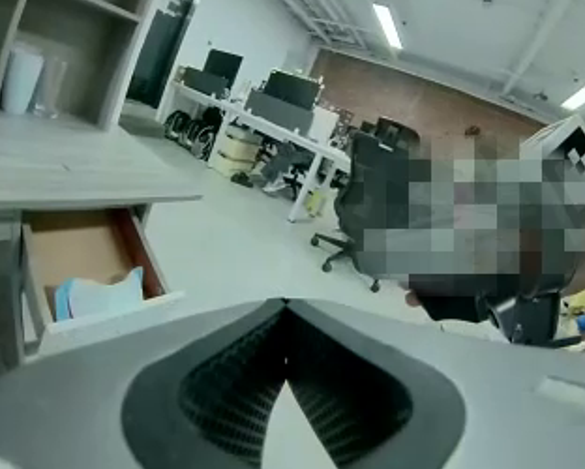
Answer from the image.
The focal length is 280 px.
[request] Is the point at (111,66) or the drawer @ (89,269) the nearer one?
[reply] drawer @ (89,269)
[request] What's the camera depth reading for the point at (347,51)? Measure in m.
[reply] 4.402
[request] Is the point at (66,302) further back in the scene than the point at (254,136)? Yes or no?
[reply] No.
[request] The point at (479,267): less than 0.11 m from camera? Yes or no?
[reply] No.
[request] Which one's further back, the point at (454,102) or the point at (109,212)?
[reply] point at (454,102)
